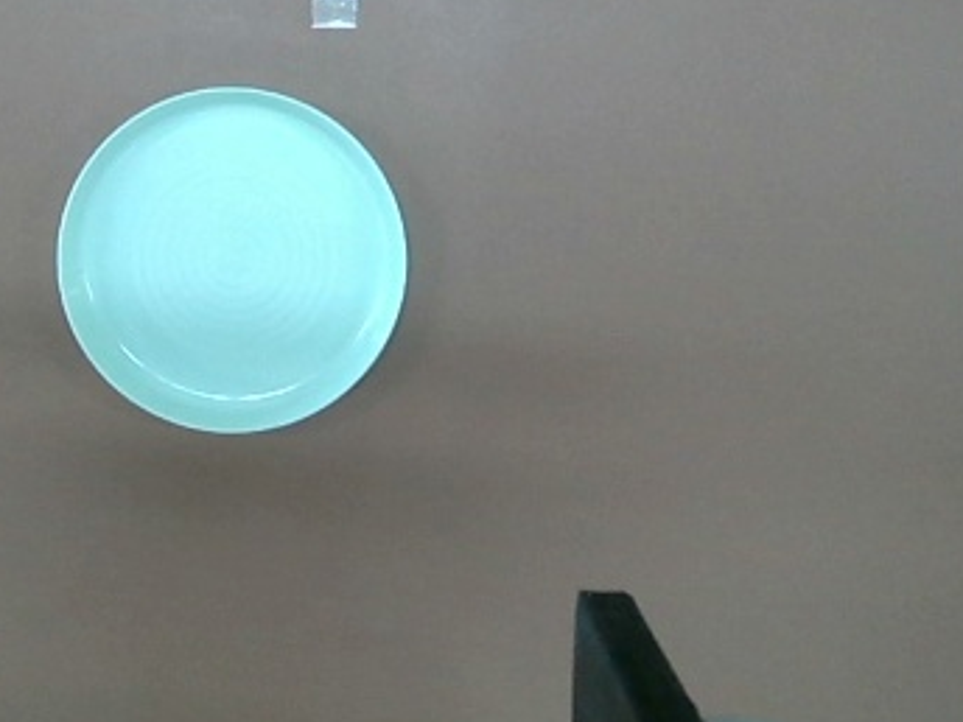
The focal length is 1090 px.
Operator: Tell me the sideways distance I'd have to cover to line up with the green plate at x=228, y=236. Report lengths in cm. No need to be exact. Answer in a sentence.
Robot: The left-right offset of the green plate with respect to the end effector is 4 cm to the left.
Operator: How far ahead of the fingertips, along the approach axis, is the green plate, in cm? No need to be exact. Answer in a sentence.
Robot: The gripper's remaining advance to be level with the green plate is 43 cm.
